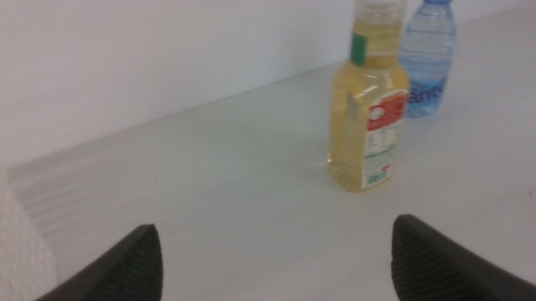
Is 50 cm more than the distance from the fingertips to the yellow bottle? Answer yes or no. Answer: Yes.
